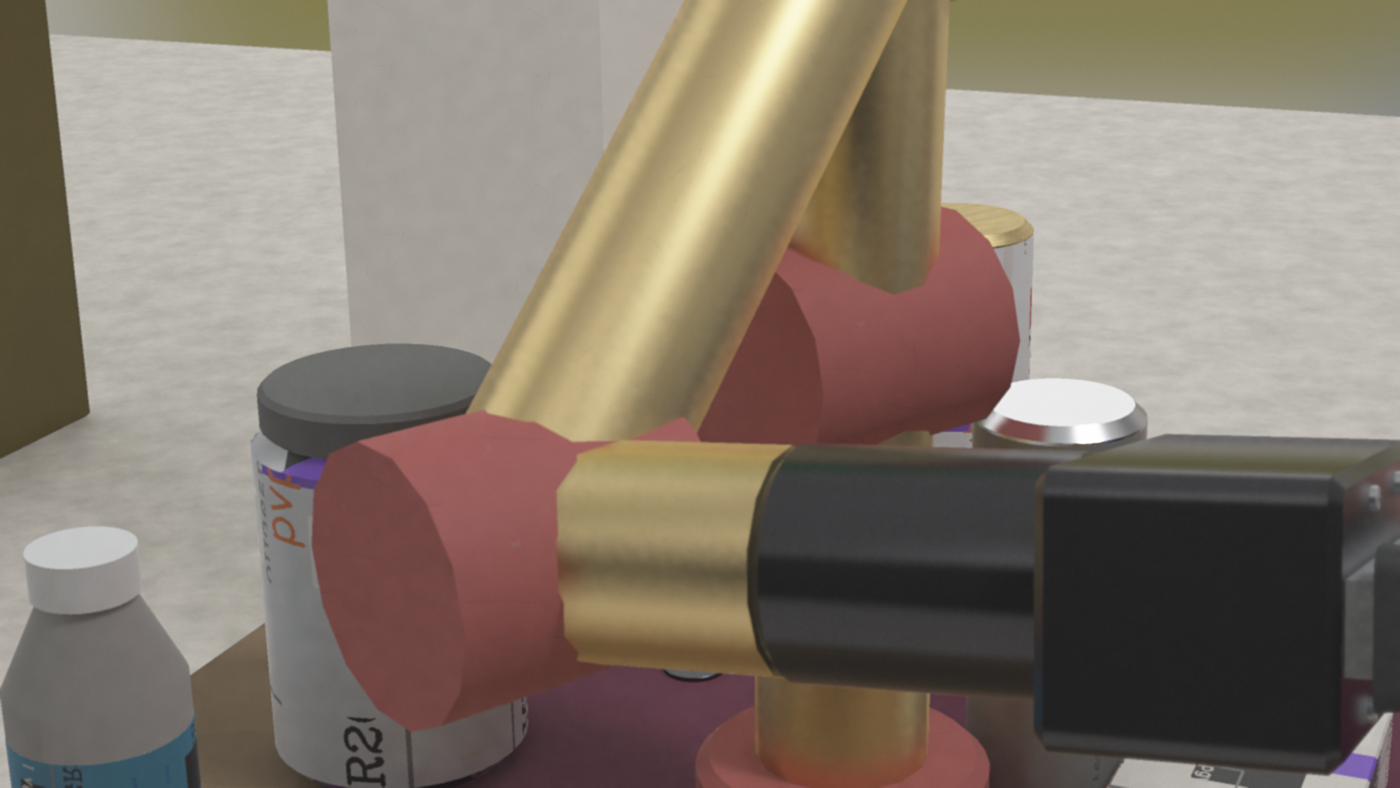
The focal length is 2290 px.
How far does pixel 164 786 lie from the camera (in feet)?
2.044

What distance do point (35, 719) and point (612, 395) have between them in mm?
194

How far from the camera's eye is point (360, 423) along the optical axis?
2.308 ft

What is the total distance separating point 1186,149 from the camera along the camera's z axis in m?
4.788

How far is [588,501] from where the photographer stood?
51.0cm

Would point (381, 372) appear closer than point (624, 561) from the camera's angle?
No

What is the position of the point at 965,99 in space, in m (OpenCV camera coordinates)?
(0.618, -0.685, 5.325)

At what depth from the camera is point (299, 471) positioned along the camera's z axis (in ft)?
2.337

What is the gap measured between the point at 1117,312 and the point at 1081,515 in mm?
3305

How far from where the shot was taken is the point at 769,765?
26.97 inches

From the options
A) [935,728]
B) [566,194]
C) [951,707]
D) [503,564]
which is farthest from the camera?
[566,194]

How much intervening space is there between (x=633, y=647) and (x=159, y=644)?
0.569 ft

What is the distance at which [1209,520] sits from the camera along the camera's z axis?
421 mm

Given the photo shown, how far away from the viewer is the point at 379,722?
73.2 cm

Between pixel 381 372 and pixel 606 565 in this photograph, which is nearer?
pixel 606 565

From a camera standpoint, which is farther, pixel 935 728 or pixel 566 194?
pixel 566 194

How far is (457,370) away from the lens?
2.447 ft

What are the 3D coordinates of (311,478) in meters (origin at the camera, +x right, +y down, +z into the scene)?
(-0.120, 0.026, 0.709)

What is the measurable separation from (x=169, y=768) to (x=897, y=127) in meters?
0.263

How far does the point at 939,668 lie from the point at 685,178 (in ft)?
0.462

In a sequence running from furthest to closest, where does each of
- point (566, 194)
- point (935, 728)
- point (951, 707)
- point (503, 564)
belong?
point (566, 194) → point (951, 707) → point (935, 728) → point (503, 564)

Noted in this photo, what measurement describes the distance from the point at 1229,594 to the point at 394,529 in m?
0.189

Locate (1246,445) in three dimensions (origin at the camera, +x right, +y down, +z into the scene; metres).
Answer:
(0.117, 0.011, 0.488)
